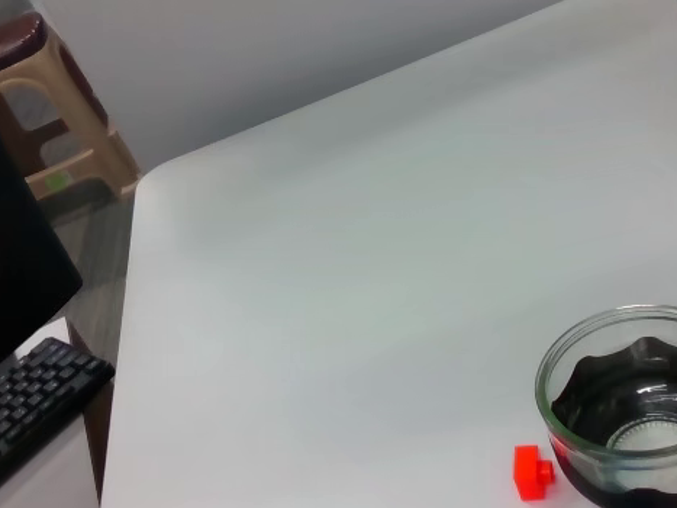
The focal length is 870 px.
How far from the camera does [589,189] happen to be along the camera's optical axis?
1.586 feet

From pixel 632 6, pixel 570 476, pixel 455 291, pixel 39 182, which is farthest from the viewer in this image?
pixel 39 182

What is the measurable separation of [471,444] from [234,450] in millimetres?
121

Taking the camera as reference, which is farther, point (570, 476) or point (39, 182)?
point (39, 182)

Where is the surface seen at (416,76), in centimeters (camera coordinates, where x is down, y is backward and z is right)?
(-13.6, -67.3, 6.0)

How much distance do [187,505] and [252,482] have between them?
0.033m

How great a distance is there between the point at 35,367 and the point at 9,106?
1.980 metres

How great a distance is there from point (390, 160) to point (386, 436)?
241 mm

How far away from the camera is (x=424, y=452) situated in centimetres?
38.1

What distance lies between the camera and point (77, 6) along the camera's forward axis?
70.3 centimetres

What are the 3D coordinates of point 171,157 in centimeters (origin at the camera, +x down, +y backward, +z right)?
(-8.4, -77.8, -14.5)

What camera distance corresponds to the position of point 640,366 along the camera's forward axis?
1.143 ft

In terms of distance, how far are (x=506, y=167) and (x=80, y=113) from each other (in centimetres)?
203.4

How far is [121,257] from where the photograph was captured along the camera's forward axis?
220.1 centimetres

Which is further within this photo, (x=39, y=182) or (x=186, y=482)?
(x=39, y=182)

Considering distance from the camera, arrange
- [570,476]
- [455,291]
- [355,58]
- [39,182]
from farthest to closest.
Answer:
1. [39,182]
2. [355,58]
3. [455,291]
4. [570,476]

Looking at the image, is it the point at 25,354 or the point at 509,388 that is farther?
the point at 25,354

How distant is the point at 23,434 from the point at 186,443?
0.414 m

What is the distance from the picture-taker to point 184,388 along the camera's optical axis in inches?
18.88

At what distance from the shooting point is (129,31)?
2.344ft

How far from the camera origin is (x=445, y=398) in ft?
1.316

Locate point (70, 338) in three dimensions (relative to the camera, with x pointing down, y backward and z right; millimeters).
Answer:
(89, -936, -280)

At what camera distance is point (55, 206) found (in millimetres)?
2572
